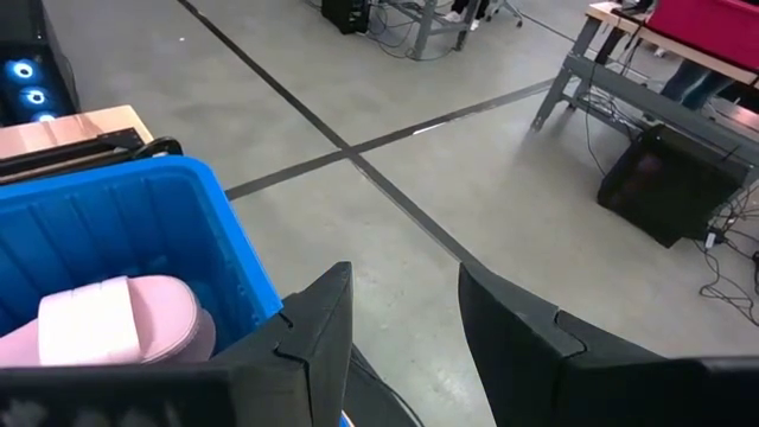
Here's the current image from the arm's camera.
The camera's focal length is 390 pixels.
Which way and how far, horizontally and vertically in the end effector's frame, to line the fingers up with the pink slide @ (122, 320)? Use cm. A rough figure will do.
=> Left: 25 cm, down: 17 cm
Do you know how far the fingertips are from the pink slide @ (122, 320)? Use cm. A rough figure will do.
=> About 37 cm
